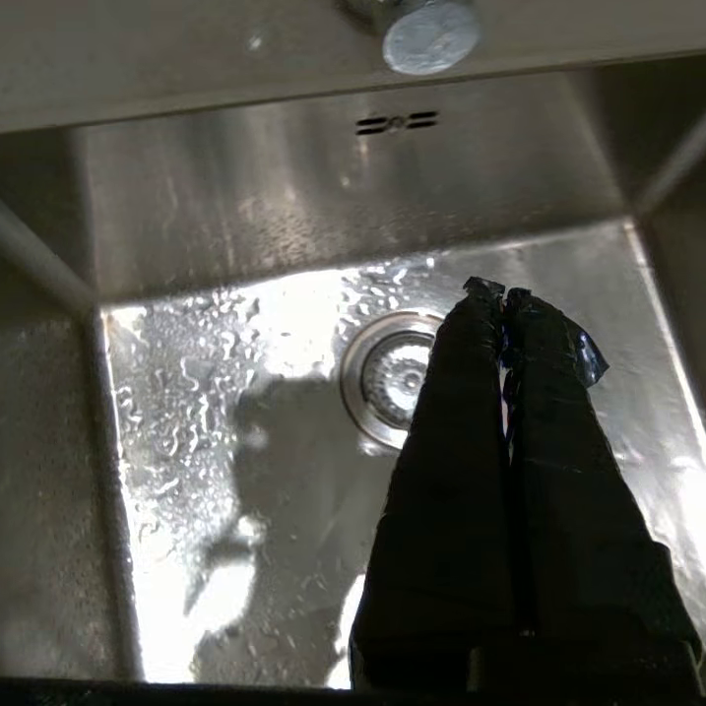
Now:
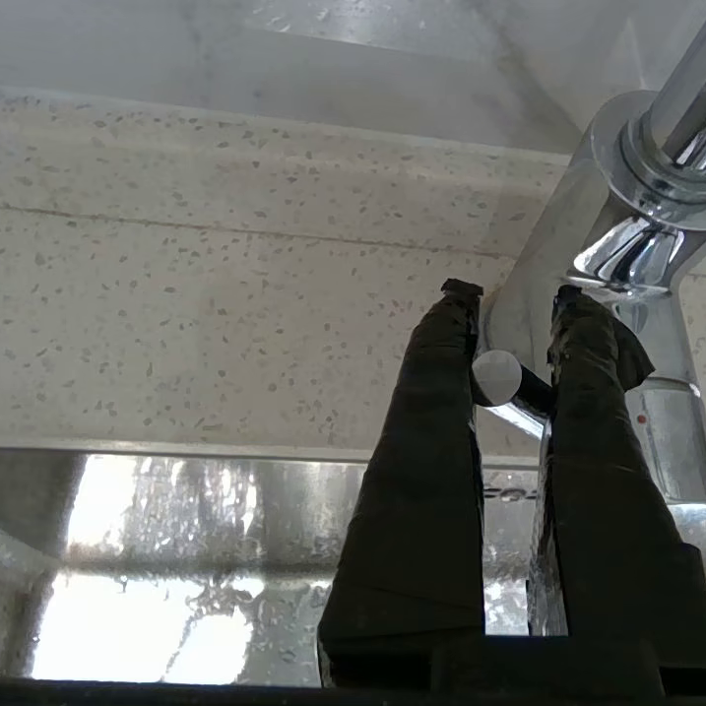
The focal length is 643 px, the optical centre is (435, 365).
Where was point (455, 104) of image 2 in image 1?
out of view
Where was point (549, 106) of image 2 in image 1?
out of view
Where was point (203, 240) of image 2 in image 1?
out of view
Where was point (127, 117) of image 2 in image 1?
out of view
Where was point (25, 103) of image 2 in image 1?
out of view
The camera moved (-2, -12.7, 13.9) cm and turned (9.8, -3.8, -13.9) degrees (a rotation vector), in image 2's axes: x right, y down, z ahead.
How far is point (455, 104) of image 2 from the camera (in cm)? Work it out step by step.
Match in image 1: out of view, so can't triangulate
Depth by eye ≈ 20.5 cm
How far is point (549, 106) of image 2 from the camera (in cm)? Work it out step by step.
Match in image 1: out of view, so can't triangulate
Depth by eye ≈ 20.7 cm
